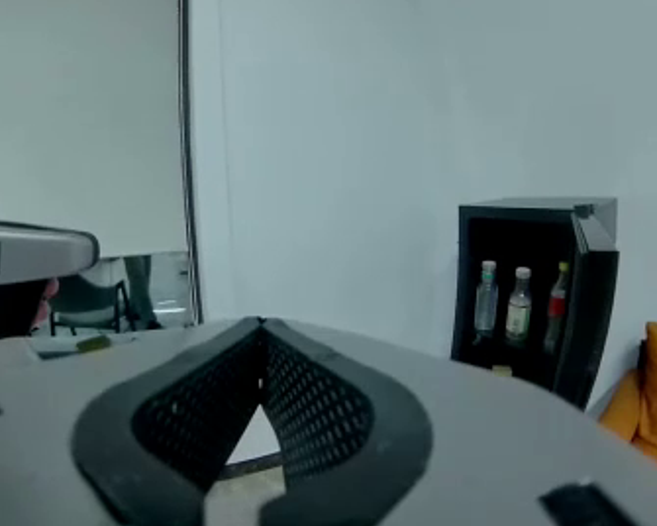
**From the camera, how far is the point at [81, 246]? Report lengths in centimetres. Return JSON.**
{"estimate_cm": 14}

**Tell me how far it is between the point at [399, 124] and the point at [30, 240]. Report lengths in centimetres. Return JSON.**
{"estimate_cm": 127}

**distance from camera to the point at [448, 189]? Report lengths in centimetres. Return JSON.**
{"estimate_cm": 124}

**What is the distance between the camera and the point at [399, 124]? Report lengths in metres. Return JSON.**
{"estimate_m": 1.15}

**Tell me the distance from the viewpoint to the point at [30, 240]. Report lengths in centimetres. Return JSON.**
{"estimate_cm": 12}

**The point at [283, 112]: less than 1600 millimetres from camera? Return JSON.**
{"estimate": true}

